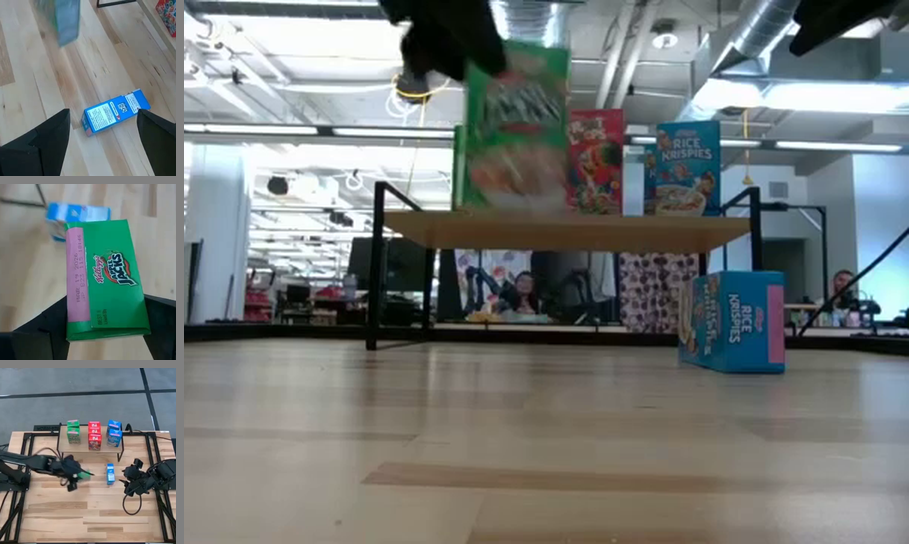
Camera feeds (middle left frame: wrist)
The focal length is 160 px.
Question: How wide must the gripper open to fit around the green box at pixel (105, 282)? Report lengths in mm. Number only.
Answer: 41

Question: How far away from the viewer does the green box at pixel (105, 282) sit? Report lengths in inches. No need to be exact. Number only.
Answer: 3

